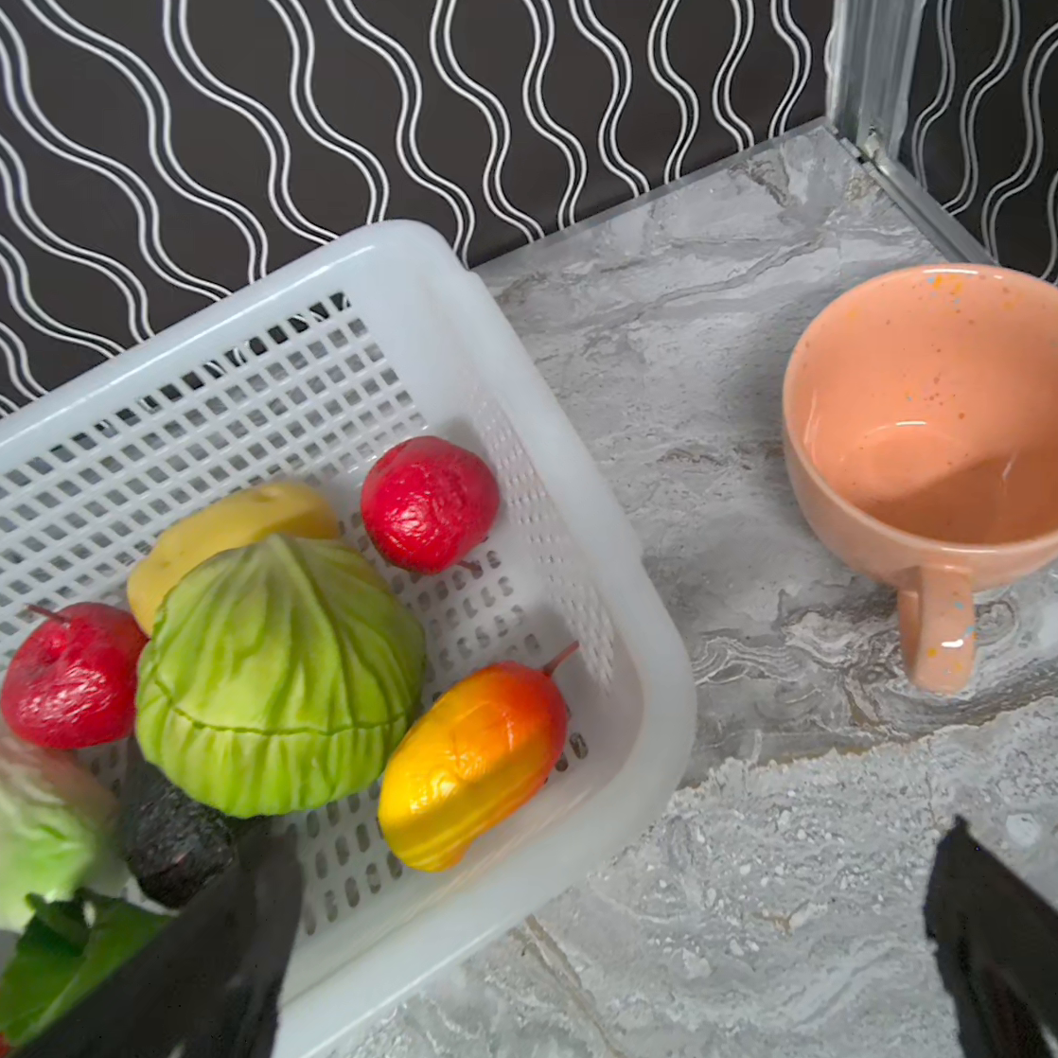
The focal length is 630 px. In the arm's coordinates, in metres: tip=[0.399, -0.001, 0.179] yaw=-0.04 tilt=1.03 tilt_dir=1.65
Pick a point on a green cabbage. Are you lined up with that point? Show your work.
Green cabbage: at (279, 669)
Going straight down, the gripper lands at: (701, 898)
Gap right in the image ≈ -0.124 m
Gap up in the image ≈ 0.060 m
Image right, in the arm's axes = (cos(yaw), sin(yaw)) = (cos(-0.04), sin(-0.04)) = (0.999, -0.040)
Image up, in the arm's axes = (-sin(yaw), cos(yaw)) = (0.040, 0.999)
Move = gap right * image right + gap up * image up = -0.124 * (0.999, -0.040) + 0.060 * (0.040, 0.999) = (-0.121, 0.065) m
New position = tip + move = (0.399, -0.001) + (-0.121, 0.065) = (0.278, 0.064) m
Distance to move = sqrt((-0.121)^2 + 0.065^2) = 0.137 m
Lined up (within 0.02 m)? 0.137 >= 0.02, so no
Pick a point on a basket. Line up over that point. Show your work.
Basket: at (367, 349)
Going straight down, the gripper lands at: (701, 898)
Gap right in the image ≈ -0.142 m
Gap up in the image ≈ 0.221 m
Image right, in the arm's axes = (cos(yaw), sin(yaw)) = (cos(-0.04), sin(-0.04)) = (0.999, -0.040)
Image up, in the arm's axes = (-sin(yaw), cos(yaw)) = (0.040, 0.999)
Move = gap right * image right + gap up * image up = -0.142 * (0.999, -0.040) + 0.221 * (0.040, 0.999) = (-0.133, 0.226) m
New position = tip + move = (0.399, -0.001) + (-0.133, 0.226) = (0.266, 0.225) m
Distance to move = sqrt((-0.133)^2 + 0.226^2) = 0.262 m
Already lined up (within 0.02 m)? 0.262 >= 0.02, so no
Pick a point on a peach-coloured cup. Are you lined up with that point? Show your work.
Peach-coloured cup: at (966, 409)
Going straight down, the gripper lands at: (701, 898)
Gap right in the image ≈ 0.133 m
Gap up in the image ≈ 0.174 m
Image right, in the arm's axes = (cos(yaw), sin(yaw)) = (cos(-0.04), sin(-0.04)) = (0.999, -0.040)
Image up, in the arm's axes = (-sin(yaw), cos(yaw)) = (0.040, 0.999)
Move = gap right * image right + gap up * image up = 0.133 * (0.999, -0.040) + 0.174 * (0.040, 0.999) = (0.140, 0.169) m
New position = tip + move = (0.399, -0.001) + (0.140, 0.169) = (0.539, 0.168) m
Distance to move = sqrt(0.140^2 + 0.169^2) = 0.219 m
Lined up (within 0.02 m)? 0.219 >= 0.02, so no
